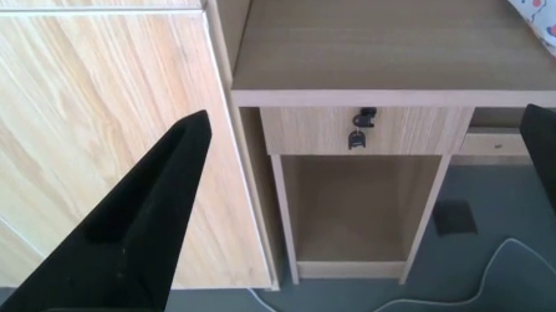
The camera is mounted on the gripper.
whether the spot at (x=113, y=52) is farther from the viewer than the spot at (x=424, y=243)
no
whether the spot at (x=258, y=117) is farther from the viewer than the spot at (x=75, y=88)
yes
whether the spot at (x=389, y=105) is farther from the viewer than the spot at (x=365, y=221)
no
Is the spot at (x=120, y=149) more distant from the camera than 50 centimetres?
yes
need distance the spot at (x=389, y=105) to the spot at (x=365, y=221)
56.4 centimetres
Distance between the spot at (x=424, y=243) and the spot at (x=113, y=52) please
90.7 centimetres
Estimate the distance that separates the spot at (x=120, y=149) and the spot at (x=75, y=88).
11.6 centimetres
